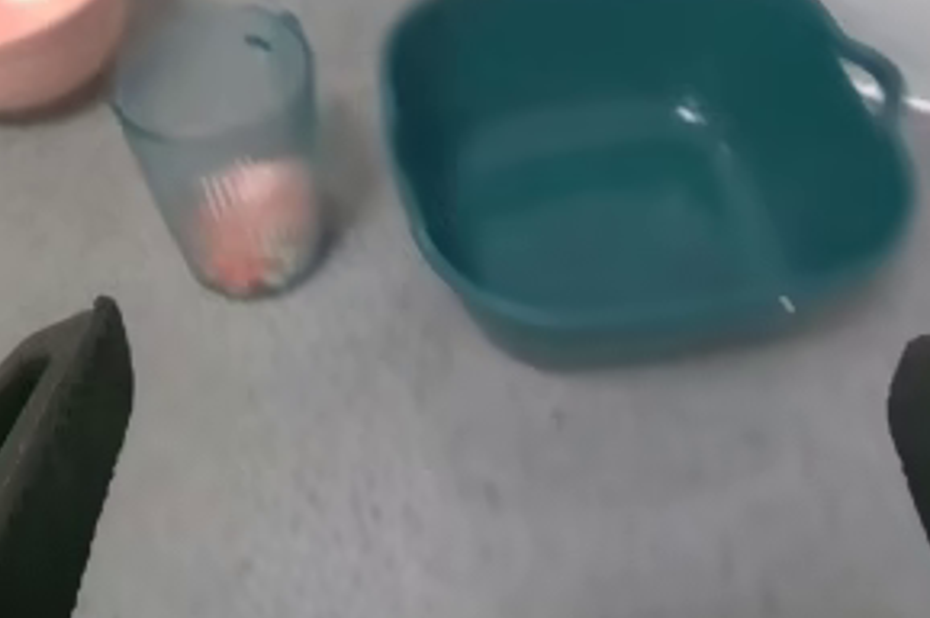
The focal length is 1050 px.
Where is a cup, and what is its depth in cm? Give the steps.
Location: (217, 140)
Edge pixels: (133, 152), (316, 142)
Apparent span = √((316 − 133)² + (152 − 142)²) = 183 px
Physical span ≈ 7.6 cm
Depth = focal length × physical span / apparent span = 1050 × 7.6 / 183 = 43.6 cm
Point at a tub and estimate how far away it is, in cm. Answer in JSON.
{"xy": [641, 156], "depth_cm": 53.8}
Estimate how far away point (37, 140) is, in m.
0.571
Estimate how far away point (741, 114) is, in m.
0.521
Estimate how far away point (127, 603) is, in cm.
42.3
